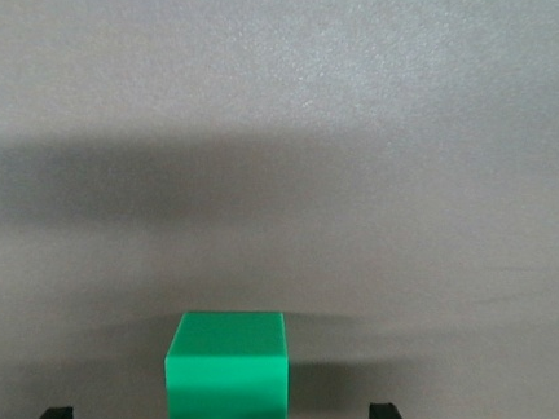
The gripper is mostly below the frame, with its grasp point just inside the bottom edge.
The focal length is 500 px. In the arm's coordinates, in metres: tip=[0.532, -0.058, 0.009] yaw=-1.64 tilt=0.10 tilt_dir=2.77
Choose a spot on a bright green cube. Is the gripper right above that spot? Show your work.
Bright green cube: pixel (227, 406)
Going straight down, the gripper lands at: (222, 414)
Error right in the picture: about 0.003 m
Error up in the picture: about 0.013 m
Picture right, in the arm's axes = (cos(yaw), sin(yaw)) = (cos(-1.64), sin(-1.64)) = (-0.069, -0.998)
Picture up, in the arm's axes = (-sin(yaw), cos(yaw)) = (0.998, -0.069)
Move = error right * picture right + error up * picture up = 0.003 * (-0.069, -0.998) + 0.013 * (0.998, -0.069) = (0.013, -0.004) m
New position = tip + move = (0.532, -0.058) + (0.013, -0.004) = (0.545, -0.062) m
Distance to move = sqrt(0.013^2 + (-0.004)^2) = 0.014 m
Lined up (within 0.02 m)? 0.014 < 0.02, so yes
